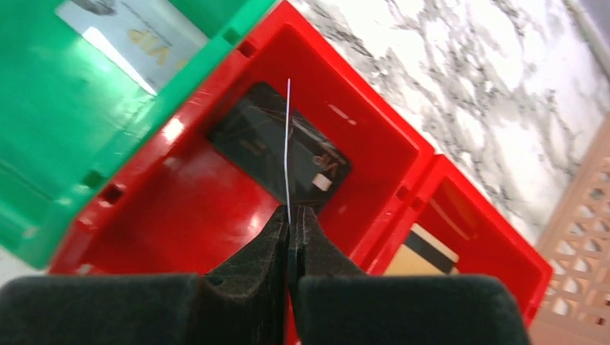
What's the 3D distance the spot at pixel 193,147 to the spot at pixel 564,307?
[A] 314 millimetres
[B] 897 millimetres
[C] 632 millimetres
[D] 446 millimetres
A
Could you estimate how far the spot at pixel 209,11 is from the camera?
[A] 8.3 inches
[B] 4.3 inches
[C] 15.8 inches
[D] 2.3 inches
A
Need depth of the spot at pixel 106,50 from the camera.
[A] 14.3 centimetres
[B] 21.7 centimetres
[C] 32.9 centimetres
B
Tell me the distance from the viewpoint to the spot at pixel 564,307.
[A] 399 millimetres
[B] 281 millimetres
B
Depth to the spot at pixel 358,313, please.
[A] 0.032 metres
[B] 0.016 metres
A
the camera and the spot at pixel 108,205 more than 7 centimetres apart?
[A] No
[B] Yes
B
